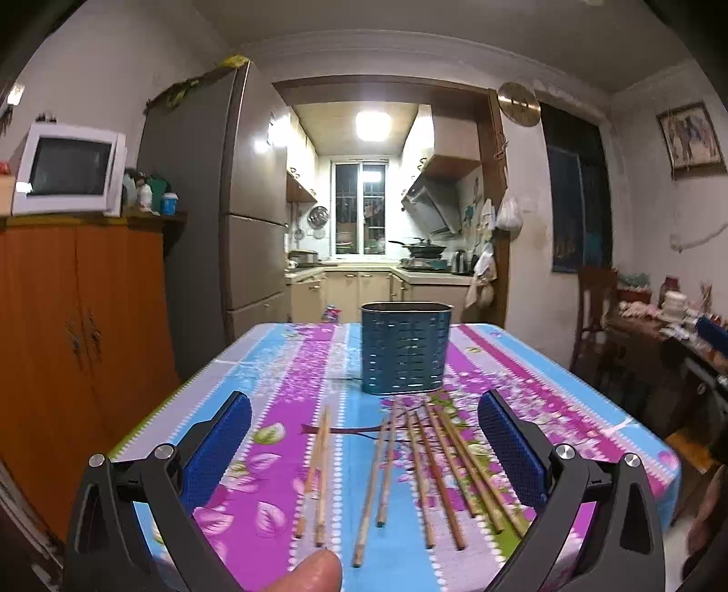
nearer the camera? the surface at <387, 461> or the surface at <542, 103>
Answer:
The surface at <387, 461>.
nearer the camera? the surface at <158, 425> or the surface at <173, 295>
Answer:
The surface at <158, 425>.
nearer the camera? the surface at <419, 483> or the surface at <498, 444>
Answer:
The surface at <498, 444>.
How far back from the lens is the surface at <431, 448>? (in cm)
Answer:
30.6 centimetres.
